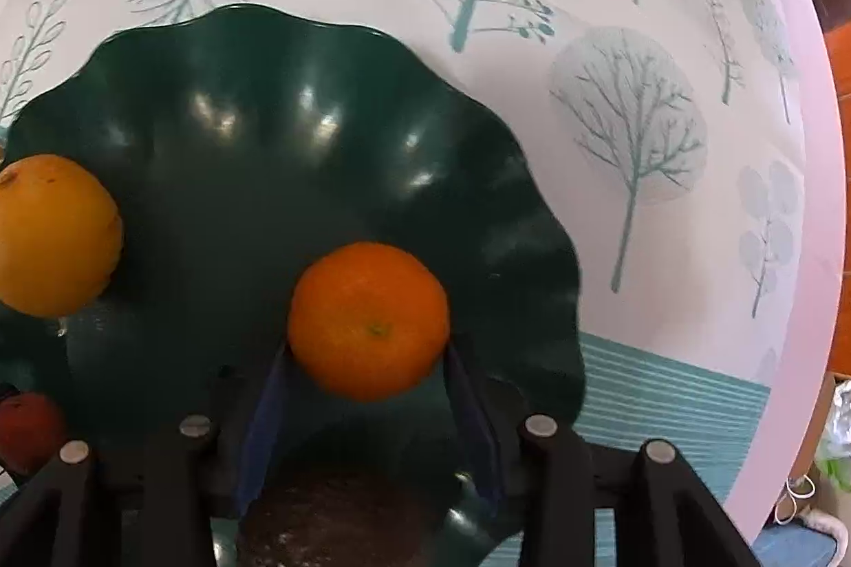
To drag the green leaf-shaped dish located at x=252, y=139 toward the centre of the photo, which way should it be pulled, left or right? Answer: right
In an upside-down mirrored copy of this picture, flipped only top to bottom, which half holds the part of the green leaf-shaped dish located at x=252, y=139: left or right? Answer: left
